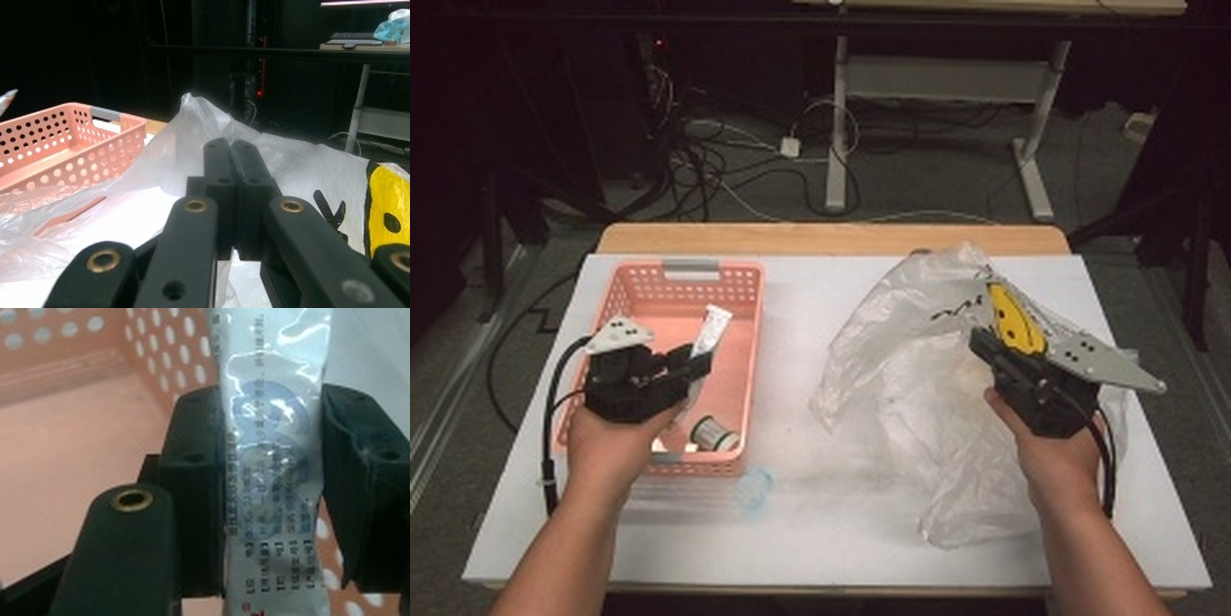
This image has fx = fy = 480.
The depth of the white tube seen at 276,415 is 4 inches.
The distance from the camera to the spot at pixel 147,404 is 11 inches.
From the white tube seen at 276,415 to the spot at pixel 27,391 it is 8 inches.
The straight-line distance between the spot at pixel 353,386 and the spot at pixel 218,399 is 9 inches.
